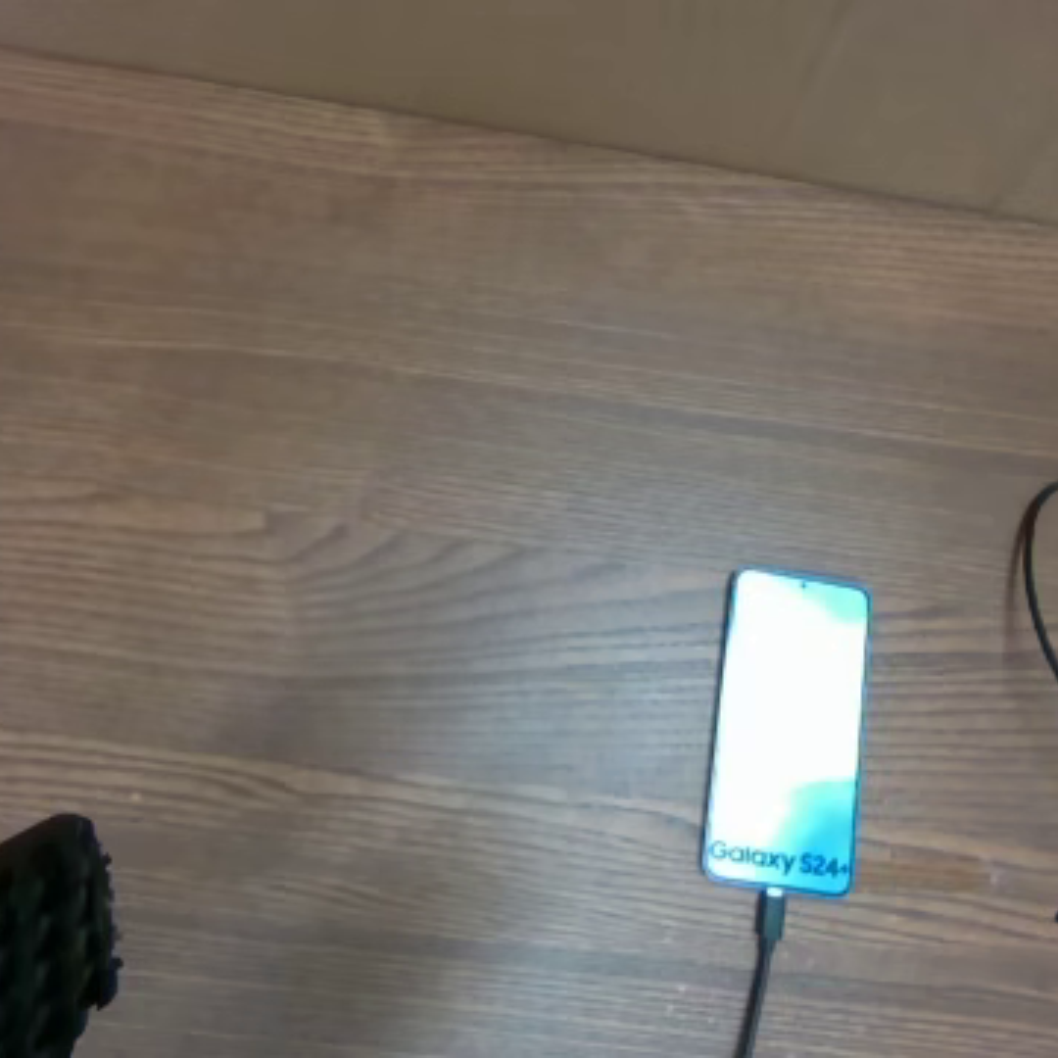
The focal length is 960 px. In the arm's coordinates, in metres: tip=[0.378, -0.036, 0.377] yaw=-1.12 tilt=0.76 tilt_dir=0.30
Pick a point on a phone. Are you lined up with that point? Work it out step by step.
Phone: at (792, 677)
Where the gripper would land, going straight down: (446, 827)
Offset right in the picture: about 0.173 m
Offset up in the picture: about 0.076 m
Picture right, in the arm's axes = (cos(yaw), sin(yaw)) = (cos(-1.12), sin(-1.12)) = (0.436, -0.900)
Picture up, in the arm's axes = (-sin(yaw), cos(yaw)) = (0.900, 0.436)
Move = offset right * picture right + offset up * picture up = 0.173 * (0.436, -0.900) + 0.076 * (0.900, 0.436) = (0.144, -0.123) m
Goal = tip + move = (0.378, -0.036) + (0.144, -0.123) = (0.522, -0.159) m
Length of the move = sqrt(0.144^2 + (-0.123)^2) = 0.189 m
Lined up (within 0.02 m)? 0.189 >= 0.02, so no
